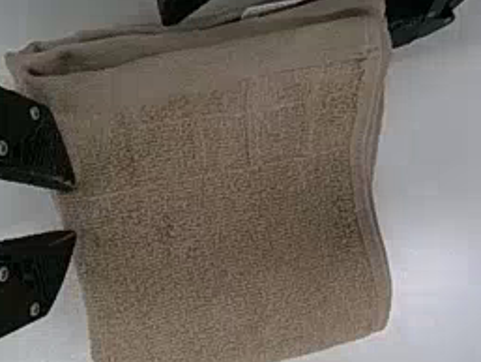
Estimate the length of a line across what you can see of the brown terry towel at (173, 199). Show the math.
True size ~ 17.7 cm
Endpoints: (64, 222), (373, 160)
Size in the image = sqrt((373 - 64)**2 + (222 - 160)**2) = 315 px
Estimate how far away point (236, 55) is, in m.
0.190
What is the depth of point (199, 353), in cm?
23.2
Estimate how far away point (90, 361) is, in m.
0.259
